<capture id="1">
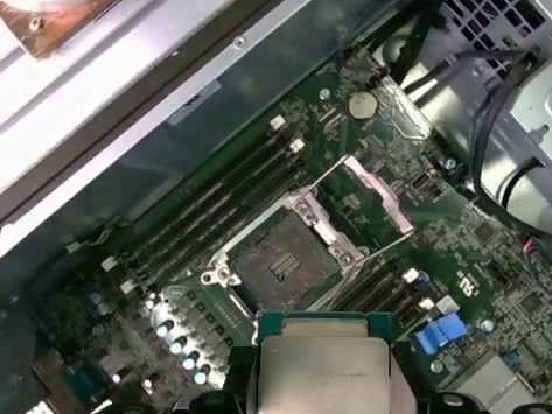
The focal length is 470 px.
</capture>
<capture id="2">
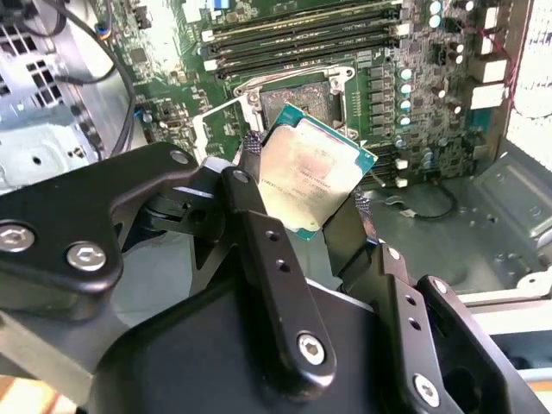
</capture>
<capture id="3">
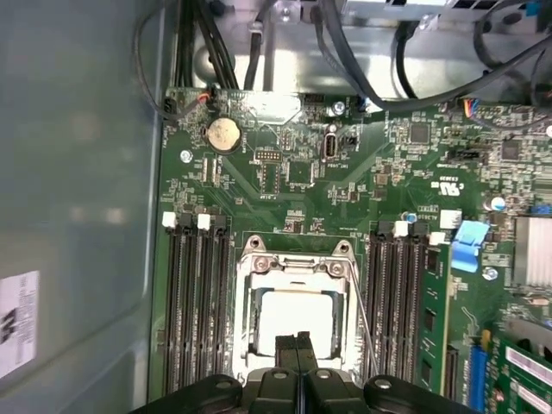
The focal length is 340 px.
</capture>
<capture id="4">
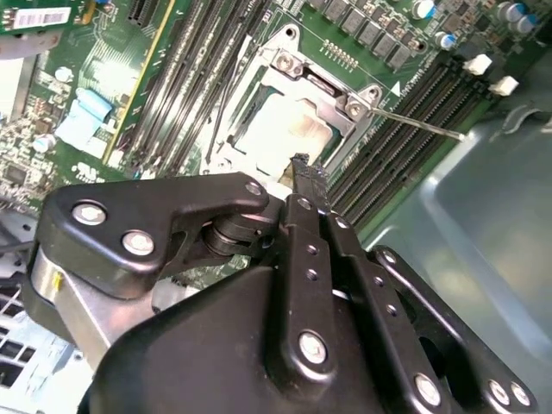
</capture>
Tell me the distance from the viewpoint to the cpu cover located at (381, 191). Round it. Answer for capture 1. It's about 13 inches away.
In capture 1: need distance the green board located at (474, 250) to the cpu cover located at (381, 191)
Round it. Just about 3 inches.
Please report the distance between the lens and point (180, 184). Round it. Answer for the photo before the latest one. Approximately 8 inches.
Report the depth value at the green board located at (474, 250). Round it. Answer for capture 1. The depth is 13 inches.
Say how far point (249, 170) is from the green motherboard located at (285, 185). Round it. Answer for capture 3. About 1 inch, straight-line.
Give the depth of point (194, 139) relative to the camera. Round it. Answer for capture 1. Roughly 11 inches.
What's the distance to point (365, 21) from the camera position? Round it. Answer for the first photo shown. That's 12 inches.
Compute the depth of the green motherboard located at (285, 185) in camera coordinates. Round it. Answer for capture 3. It's about 8 inches away.
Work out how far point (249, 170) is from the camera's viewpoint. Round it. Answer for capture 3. I'd say 8 inches.
